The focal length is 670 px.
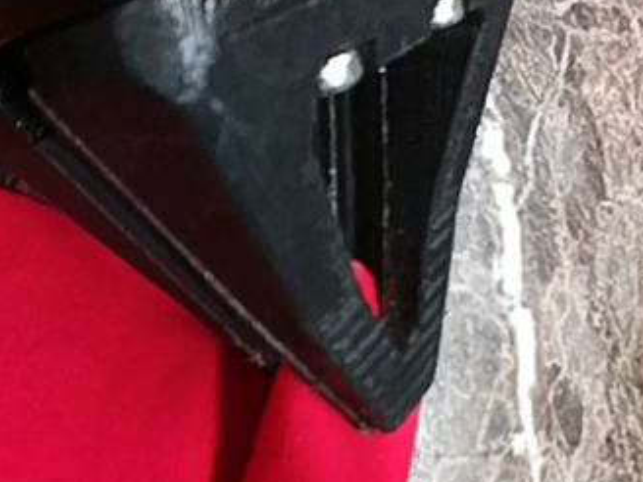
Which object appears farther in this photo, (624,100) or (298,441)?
(624,100)

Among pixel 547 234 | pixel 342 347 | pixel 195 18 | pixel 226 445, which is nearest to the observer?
pixel 195 18

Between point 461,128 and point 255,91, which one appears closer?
point 255,91

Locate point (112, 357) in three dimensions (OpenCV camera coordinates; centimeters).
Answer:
(-3.4, 1.9, 10.4)

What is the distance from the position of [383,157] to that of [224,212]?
0.128 ft

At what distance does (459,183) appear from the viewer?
0.305ft

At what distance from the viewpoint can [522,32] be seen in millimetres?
156

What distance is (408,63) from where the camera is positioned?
0.284 feet

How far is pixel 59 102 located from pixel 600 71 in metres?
0.147

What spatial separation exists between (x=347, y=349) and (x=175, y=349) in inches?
1.46

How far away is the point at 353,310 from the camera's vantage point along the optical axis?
81 mm

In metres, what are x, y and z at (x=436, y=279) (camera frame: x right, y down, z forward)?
(0.017, 0.005, 0.097)

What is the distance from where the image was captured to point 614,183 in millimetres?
155

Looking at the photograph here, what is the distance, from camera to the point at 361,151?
9.4 cm

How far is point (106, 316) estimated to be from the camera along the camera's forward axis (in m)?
0.105

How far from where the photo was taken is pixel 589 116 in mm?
157

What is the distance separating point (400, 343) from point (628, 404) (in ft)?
0.260

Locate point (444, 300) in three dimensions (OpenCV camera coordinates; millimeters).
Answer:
(18, 9, 99)

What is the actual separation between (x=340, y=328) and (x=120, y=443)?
46mm

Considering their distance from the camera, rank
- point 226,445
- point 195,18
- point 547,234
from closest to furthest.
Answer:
1. point 195,18
2. point 226,445
3. point 547,234

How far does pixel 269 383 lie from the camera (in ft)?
0.360

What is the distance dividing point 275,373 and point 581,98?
0.107m

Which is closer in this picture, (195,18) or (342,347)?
(195,18)
